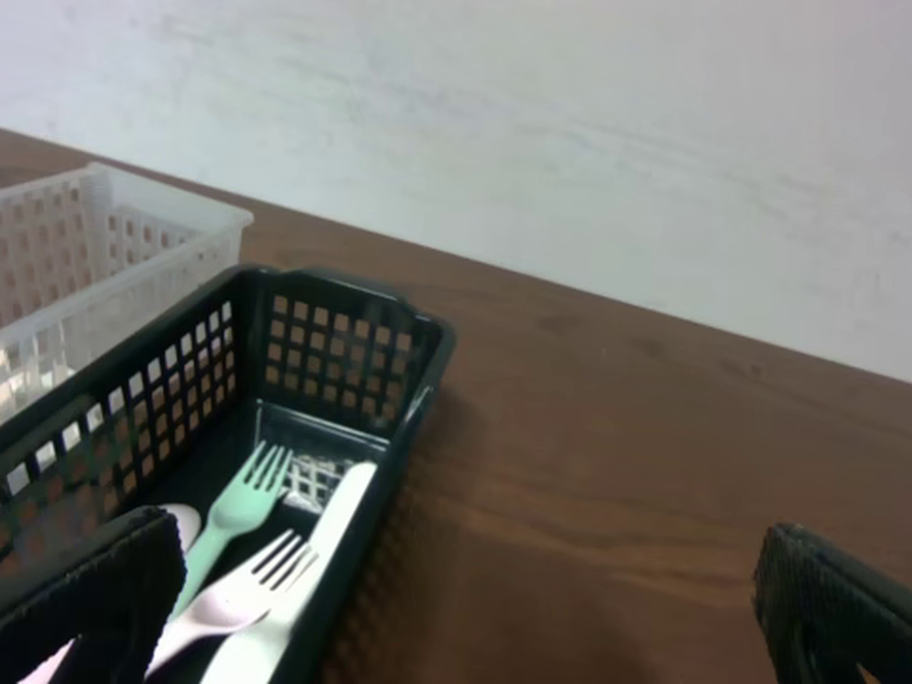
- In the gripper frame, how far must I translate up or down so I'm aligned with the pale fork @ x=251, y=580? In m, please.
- 0.130 m down.
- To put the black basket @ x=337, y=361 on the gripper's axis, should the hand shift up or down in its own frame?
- Down.
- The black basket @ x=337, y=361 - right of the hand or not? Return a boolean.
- False
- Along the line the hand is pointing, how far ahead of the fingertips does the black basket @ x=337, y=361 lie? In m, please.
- 0.240 m.
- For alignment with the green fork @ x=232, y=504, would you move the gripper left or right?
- Left.
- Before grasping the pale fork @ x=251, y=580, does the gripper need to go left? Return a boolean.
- True
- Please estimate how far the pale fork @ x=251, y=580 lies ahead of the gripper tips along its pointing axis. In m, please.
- 0.122 m.
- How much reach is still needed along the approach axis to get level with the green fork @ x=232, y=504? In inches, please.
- 6.3 in.
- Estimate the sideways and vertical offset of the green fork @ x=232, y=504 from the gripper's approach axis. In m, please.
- 0.110 m to the left, 0.120 m down.
